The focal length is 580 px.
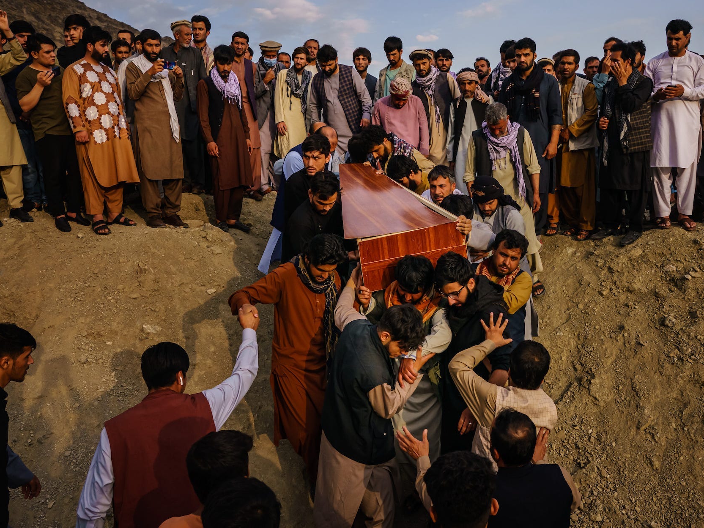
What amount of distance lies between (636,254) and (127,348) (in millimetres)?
4300

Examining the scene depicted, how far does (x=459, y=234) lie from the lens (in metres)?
3.25

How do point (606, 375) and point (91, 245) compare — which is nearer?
point (606, 375)

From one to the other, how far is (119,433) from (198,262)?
3.10 m

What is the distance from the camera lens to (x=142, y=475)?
233cm

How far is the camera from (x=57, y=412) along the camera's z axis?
3.97 meters

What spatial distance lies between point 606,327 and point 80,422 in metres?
3.94

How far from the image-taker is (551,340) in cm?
475

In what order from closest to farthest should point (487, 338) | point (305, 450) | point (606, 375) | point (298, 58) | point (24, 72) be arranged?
point (487, 338) → point (305, 450) → point (606, 375) → point (24, 72) → point (298, 58)

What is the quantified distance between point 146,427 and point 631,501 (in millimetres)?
2932

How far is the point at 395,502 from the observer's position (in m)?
3.17

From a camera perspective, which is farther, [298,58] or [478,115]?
[298,58]

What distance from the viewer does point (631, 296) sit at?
15.6ft

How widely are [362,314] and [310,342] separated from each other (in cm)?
42

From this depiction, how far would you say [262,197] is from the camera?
286 inches

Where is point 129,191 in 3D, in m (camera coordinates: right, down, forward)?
(-2.36, -0.78, 6.39)

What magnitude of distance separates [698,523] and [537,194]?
9.26ft

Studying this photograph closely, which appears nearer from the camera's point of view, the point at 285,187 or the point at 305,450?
the point at 305,450

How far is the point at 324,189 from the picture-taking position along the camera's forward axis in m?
3.61

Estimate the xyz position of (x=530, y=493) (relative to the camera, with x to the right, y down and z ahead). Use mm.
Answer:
(650, 832, 2060)

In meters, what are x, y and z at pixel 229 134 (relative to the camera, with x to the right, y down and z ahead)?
(-1.24, -1.32, 6.05)

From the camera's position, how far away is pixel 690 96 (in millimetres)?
4847

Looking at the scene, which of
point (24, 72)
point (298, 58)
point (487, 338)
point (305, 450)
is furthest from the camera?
point (298, 58)
